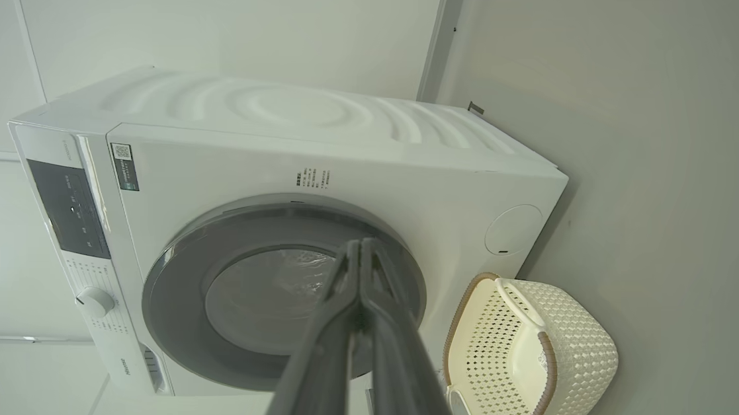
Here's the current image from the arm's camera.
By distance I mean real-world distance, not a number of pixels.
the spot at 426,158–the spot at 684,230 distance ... 34.0 cm
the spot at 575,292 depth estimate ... 56.0 cm
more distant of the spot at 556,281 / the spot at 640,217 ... The spot at 556,281
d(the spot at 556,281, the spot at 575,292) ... 4.6 cm
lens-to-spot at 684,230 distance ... 40.8 cm
